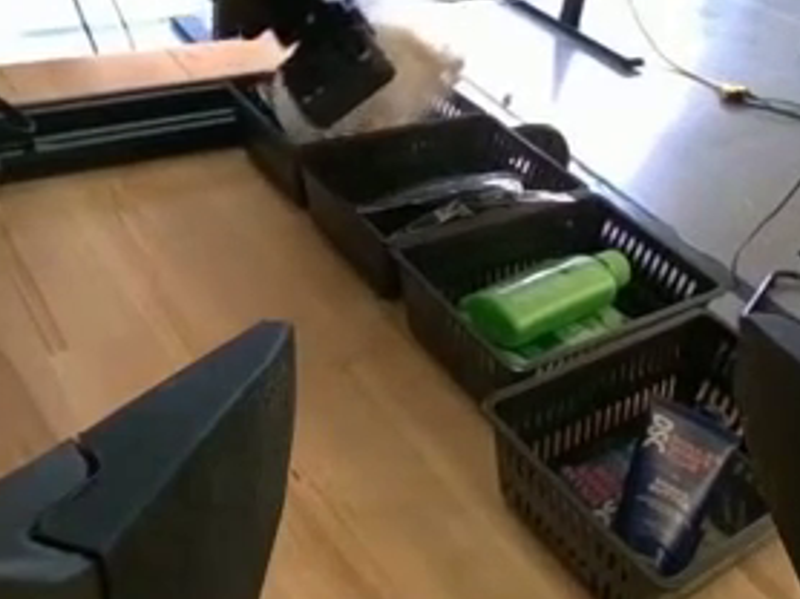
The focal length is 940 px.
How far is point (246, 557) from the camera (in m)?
0.086
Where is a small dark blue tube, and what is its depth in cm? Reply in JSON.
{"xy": [686, 450], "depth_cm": 42.4}
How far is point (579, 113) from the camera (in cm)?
287.2
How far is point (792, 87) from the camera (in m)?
3.262
